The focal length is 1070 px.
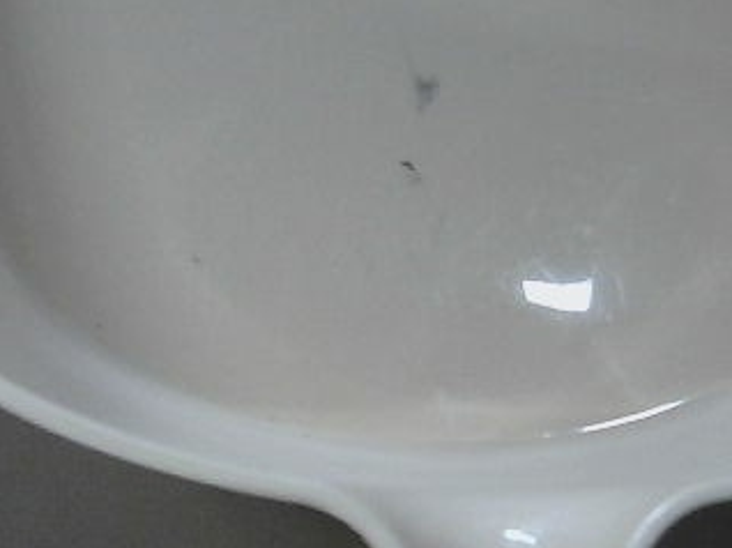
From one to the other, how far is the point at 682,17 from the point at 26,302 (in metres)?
0.143

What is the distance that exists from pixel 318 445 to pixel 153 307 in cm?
4.5

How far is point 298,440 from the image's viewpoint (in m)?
0.191

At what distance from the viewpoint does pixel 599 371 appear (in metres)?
0.206

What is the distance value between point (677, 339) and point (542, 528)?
0.262 ft

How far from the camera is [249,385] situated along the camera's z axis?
20.5cm

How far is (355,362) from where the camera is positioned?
20.6 centimetres

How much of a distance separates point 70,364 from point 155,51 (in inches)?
2.57

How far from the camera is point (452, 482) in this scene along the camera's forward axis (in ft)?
0.510

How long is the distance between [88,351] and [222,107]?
0.054 metres

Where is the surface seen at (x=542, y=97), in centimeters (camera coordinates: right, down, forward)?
(3.6, -3.6, 22.0)

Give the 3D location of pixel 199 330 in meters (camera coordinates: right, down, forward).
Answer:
(-0.032, 0.011, 0.208)

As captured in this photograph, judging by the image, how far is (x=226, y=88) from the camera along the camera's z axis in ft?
0.714

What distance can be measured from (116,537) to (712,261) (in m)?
0.134

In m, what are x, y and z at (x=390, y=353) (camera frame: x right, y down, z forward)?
(0.005, 0.015, 0.207)

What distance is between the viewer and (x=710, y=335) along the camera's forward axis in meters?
0.210

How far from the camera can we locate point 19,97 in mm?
214

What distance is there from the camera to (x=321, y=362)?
0.206 meters
